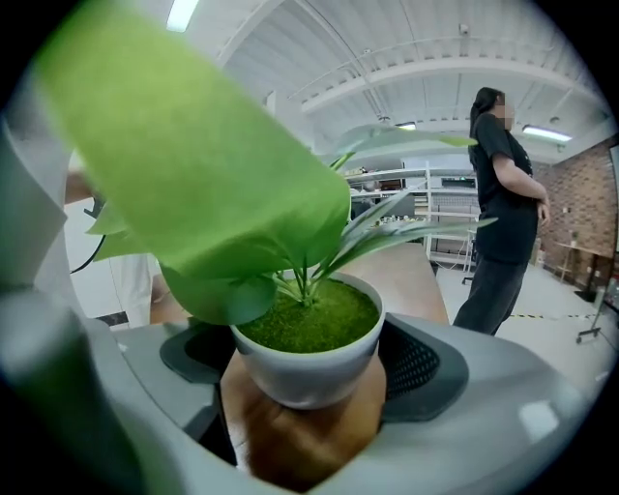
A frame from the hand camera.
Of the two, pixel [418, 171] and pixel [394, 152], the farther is pixel [394, 152].
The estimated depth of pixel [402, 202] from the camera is 7.0 feet.
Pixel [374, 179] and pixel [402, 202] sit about 3.4 feet from each other.
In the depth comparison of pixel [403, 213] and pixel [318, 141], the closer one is pixel [403, 213].
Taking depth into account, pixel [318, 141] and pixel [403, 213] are 7.2 feet apart.
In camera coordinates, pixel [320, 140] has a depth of 9.0 feet.
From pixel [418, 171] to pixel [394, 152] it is 2.9 feet.
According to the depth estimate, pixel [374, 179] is 9.4 feet from the camera.
